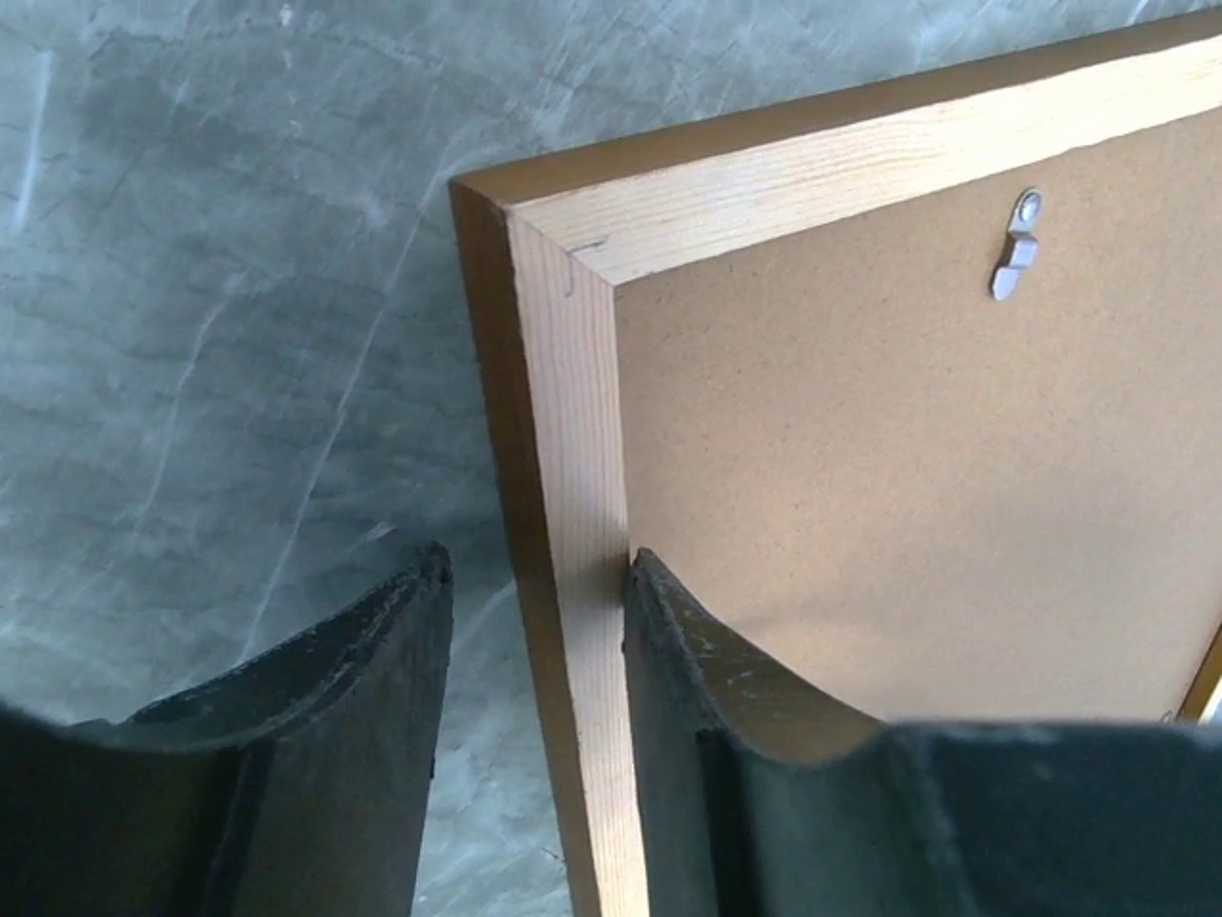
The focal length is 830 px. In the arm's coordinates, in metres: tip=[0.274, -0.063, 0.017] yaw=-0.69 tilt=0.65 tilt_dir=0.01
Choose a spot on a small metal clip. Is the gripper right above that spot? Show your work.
Small metal clip: at (1020, 253)
Going straight down, the gripper lands at: (536, 560)
Gap right in the image ≈ 0.111 m
Gap up in the image ≈ 0.044 m
Image right, in the arm's axes = (cos(yaw), sin(yaw)) = (cos(-0.69), sin(-0.69)) = (0.771, -0.637)
Image up, in the arm's axes = (-sin(yaw), cos(yaw)) = (0.637, 0.771)
Move = gap right × image right + gap up × image up = 0.111 × (0.771, -0.637) + 0.044 × (0.637, 0.771) = (0.114, -0.037) m
Goal = tip + move = (0.274, -0.063) + (0.114, -0.037) = (0.388, -0.100) m
Distance to move = √(0.114² + (-0.037)²) = 0.120 m
Lined up (within 0.02 m)? 0.120 ≥ 0.02, so no
